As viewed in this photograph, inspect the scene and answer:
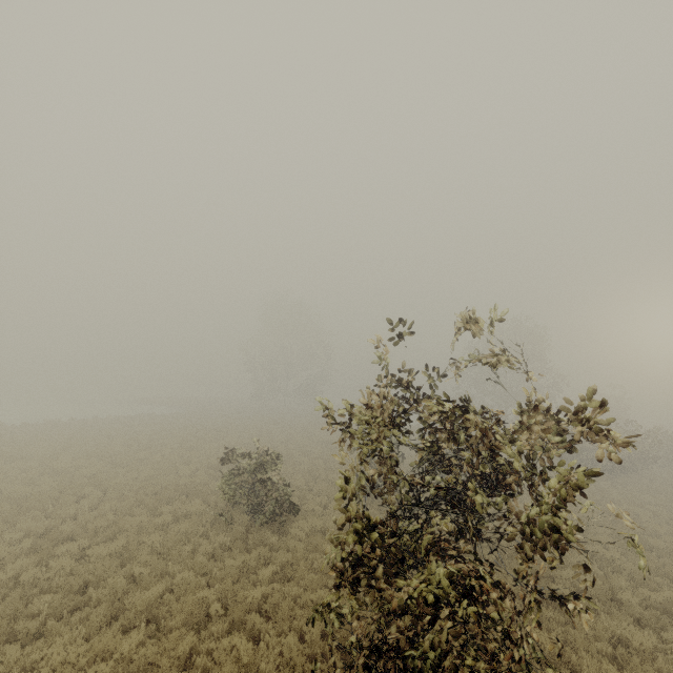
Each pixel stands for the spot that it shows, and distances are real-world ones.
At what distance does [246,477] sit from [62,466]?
11.8m

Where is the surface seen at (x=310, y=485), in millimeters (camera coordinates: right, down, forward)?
(-1363, 7870, 17797)

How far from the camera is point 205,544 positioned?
1104 centimetres

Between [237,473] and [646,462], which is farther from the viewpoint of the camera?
[646,462]

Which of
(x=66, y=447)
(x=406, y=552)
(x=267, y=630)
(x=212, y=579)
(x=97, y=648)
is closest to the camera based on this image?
(x=406, y=552)

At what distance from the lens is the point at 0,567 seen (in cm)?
919

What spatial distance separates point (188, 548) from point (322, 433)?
22958 millimetres

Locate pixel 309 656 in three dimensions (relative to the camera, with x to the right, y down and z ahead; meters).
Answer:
(-0.58, 6.87, 7.22)

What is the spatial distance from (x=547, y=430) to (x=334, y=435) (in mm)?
29896

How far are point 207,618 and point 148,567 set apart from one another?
252 centimetres

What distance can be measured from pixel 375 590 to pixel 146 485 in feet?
51.8

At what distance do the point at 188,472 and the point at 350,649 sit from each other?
14884 mm

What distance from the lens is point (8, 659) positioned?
6.32 meters

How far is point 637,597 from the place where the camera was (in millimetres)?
9766

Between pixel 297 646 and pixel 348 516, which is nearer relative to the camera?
pixel 348 516

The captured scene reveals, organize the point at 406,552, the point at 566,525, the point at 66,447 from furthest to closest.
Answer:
the point at 66,447, the point at 406,552, the point at 566,525

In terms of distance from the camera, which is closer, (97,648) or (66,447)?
(97,648)

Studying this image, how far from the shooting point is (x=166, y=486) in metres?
15.4

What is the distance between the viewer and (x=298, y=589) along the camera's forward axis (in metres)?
9.18
